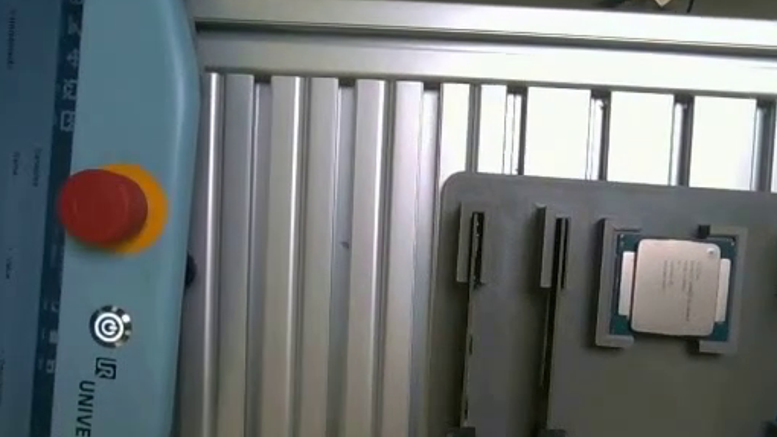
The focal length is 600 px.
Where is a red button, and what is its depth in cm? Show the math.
Location: (102, 207)
Edges: (102, 169), (102, 245)
Size in the image = 245 - 169 = 76 px
True size ≈ 2.9 cm
Depth = focal length · true size / size in the image = 600 · 2.9 / 76 = 22.9 cm
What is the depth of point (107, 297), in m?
0.246
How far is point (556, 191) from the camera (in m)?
0.281
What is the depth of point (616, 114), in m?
0.285
